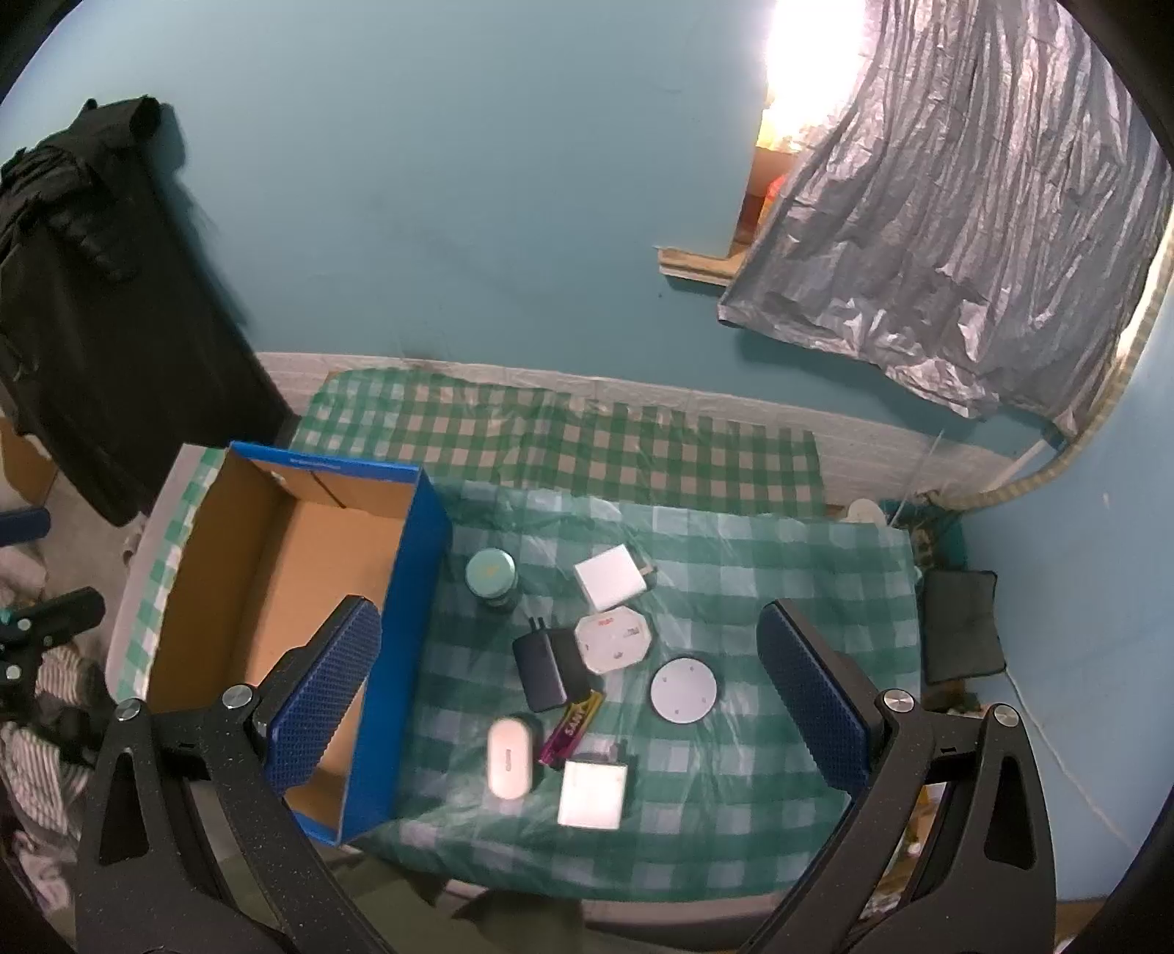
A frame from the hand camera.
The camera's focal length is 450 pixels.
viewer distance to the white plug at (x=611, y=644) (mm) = 365
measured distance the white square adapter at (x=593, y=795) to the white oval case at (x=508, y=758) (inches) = 3
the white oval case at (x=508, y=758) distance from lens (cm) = 31
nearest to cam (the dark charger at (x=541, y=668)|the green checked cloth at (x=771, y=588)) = dark charger
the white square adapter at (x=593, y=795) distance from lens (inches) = 12
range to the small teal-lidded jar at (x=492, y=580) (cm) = 35
